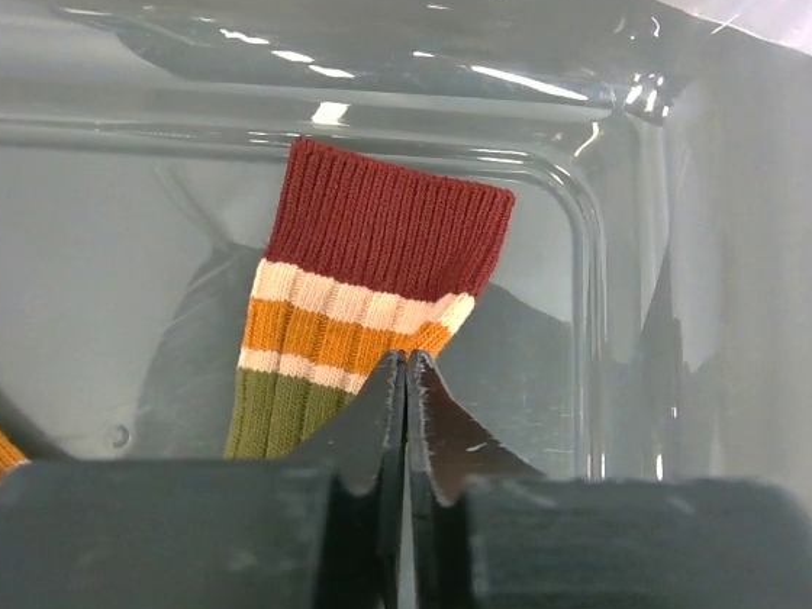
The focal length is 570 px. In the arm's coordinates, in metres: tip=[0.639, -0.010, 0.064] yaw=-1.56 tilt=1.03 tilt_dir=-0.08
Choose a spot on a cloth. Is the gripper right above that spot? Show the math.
Cloth: pixel (382, 255)
Spot straight below the gripper: (393, 367)
Error right in the image ≈ -0.006 m
Error up in the image ≈ 0.032 m
Image right, in the arm's axes = (cos(yaw), sin(yaw)) = (cos(-1.56), sin(-1.56)) = (0.011, -1.000)
Image up, in the arm's axes = (-sin(yaw), cos(yaw)) = (1.000, 0.011)
Move = error right × image right + error up × image up = -0.006 × (0.011, -1.000) + 0.032 × (1.000, 0.011) = (0.032, 0.006) m
New position = tip + move = (0.639, -0.010) + (0.032, 0.006) = (0.671, -0.004) m
Length of the move = √(0.032² + 0.006²) = 0.033 m
Lined up (within 0.02 m)? 0.033 ≥ 0.02, so no
